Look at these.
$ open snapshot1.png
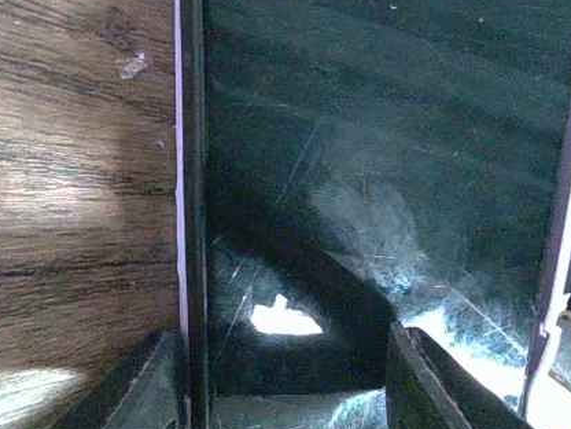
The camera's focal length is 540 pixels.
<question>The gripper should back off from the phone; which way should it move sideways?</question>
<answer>left</answer>
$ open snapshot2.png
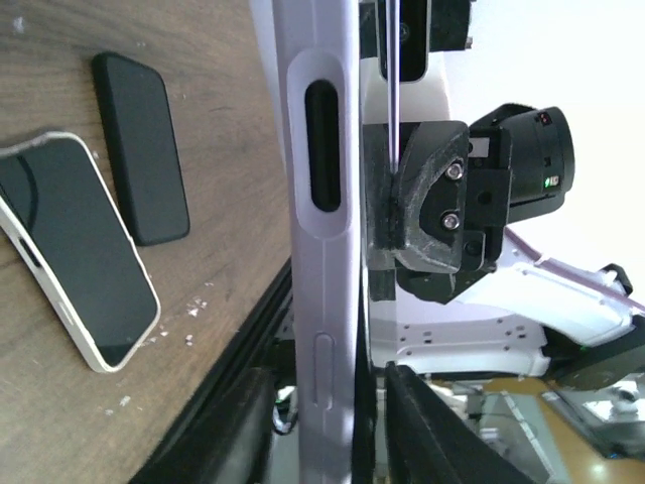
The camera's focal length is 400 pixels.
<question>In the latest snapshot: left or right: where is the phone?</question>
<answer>left</answer>
